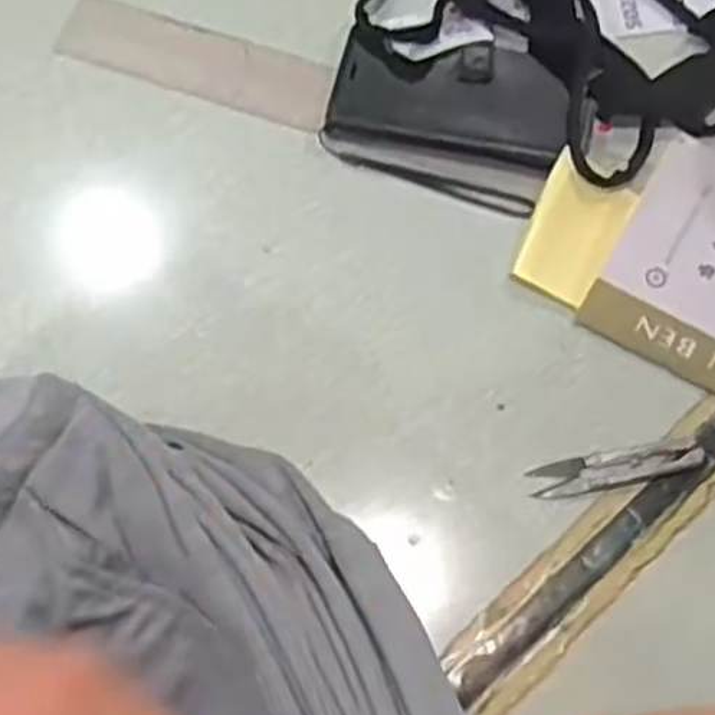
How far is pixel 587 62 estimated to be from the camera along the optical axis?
641 millimetres

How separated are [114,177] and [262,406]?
0.607 ft

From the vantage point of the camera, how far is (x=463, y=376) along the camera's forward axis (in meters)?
0.580

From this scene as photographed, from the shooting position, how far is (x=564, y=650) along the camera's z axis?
522 mm

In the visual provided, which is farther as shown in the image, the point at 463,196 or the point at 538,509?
the point at 463,196

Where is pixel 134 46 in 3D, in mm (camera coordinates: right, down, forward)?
(-151, -211, 678)

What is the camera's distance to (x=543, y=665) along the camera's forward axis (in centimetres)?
52.0

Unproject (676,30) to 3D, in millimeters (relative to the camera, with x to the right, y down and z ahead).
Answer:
(217, -222, 655)

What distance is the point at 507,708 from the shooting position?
0.511m

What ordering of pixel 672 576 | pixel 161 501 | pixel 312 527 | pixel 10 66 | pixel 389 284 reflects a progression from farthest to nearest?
pixel 10 66 > pixel 389 284 > pixel 672 576 > pixel 312 527 > pixel 161 501

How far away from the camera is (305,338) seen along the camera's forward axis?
0.596 meters

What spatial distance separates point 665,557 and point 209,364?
29.2cm

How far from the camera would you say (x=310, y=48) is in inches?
26.22

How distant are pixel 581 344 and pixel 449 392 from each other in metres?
0.086

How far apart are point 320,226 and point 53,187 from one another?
0.173 m

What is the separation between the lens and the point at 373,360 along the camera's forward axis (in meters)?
0.587

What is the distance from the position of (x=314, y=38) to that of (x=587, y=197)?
0.217m

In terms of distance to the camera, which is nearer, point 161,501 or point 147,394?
point 161,501

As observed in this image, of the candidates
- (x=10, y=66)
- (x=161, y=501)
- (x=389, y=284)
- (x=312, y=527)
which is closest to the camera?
(x=161, y=501)

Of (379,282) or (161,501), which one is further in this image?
(379,282)

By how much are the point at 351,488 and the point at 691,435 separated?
0.201 m

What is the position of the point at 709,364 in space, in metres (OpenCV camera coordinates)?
(0.212, 0.004, 0.570)

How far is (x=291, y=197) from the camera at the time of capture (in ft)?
2.058
